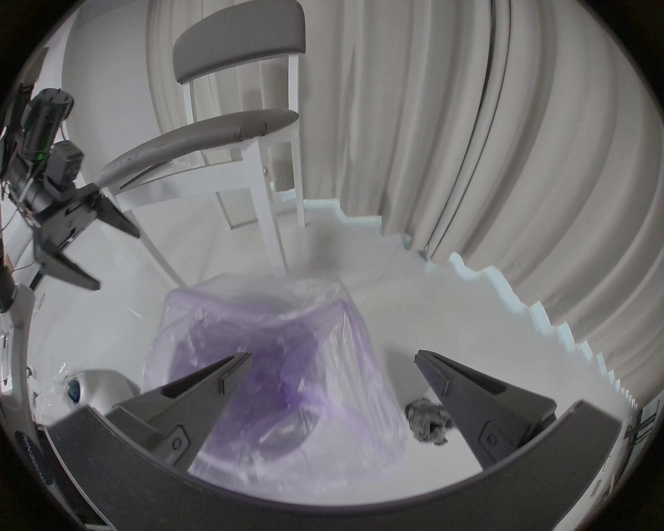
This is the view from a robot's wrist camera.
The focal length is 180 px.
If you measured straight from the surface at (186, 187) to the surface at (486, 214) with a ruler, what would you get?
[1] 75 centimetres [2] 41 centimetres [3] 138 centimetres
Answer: [1] 75 centimetres
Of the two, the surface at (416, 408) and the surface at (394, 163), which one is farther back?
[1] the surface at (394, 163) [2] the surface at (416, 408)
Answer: [1] the surface at (394, 163)
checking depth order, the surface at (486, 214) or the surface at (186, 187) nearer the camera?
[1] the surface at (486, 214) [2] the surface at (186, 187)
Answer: [2] the surface at (186, 187)
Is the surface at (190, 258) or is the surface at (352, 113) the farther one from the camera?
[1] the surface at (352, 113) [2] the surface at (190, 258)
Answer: [2] the surface at (190, 258)
